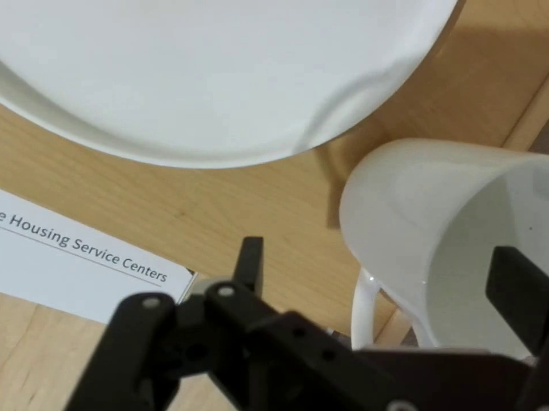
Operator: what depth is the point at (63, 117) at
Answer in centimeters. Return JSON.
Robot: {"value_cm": 18.5}
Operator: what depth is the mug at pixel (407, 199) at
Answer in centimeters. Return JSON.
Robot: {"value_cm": 17.8}
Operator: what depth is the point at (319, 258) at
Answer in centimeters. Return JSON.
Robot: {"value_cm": 25.1}
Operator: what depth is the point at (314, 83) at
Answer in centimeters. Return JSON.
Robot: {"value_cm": 20.8}
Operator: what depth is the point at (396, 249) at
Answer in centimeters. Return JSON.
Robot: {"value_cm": 17.5}
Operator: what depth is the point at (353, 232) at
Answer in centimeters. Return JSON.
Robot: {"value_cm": 21.6}
